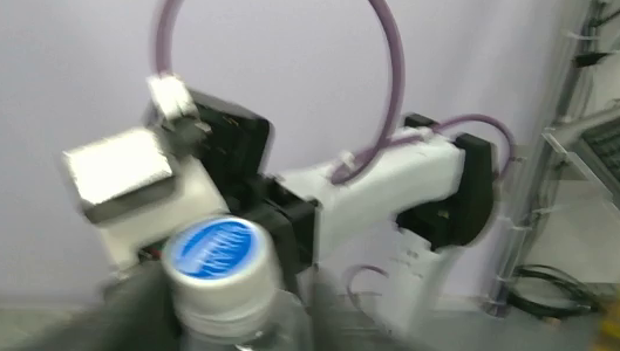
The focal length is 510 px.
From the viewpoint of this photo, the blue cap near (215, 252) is 14 cm away.
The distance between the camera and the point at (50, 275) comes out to 90 cm.
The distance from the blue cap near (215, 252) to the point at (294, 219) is 21 cm.
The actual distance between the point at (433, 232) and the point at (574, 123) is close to 37 cm.
